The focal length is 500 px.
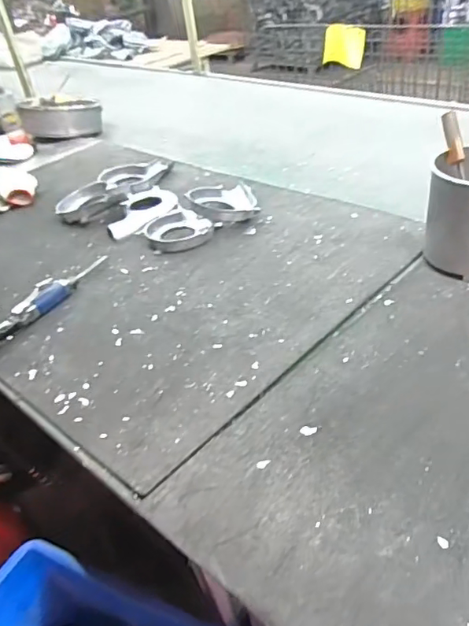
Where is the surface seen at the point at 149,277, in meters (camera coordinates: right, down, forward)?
(-0.166, -0.065, 1.037)

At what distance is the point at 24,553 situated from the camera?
0.74m

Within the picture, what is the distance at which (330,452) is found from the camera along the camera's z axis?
611mm

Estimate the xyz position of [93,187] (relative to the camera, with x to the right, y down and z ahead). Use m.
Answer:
(-0.350, -0.304, 1.352)

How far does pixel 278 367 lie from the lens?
0.76 metres

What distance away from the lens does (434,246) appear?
885 mm

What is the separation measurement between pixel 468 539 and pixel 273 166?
47.24 inches

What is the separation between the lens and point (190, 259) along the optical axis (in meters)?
1.08

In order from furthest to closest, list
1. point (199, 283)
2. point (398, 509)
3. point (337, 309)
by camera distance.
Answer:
point (199, 283)
point (337, 309)
point (398, 509)

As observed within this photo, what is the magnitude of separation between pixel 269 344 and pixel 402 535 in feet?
1.25

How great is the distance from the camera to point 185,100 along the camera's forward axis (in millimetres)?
2252

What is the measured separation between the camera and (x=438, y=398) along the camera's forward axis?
673 mm

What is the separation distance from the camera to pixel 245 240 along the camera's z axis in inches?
43.99

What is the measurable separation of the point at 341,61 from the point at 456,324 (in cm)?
196.2

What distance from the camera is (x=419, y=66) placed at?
94.69 inches

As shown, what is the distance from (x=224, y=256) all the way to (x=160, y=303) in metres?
0.20

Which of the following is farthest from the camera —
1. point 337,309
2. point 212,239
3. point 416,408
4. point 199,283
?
point 212,239

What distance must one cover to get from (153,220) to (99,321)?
1.170 ft

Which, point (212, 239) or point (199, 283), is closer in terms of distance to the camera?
point (199, 283)

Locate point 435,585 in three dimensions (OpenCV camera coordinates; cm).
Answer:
(20.3, 27.5, 45.9)

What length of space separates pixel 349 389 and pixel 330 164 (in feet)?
3.02

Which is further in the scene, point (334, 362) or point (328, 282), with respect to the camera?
point (328, 282)

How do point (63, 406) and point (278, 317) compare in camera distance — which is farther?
point (278, 317)
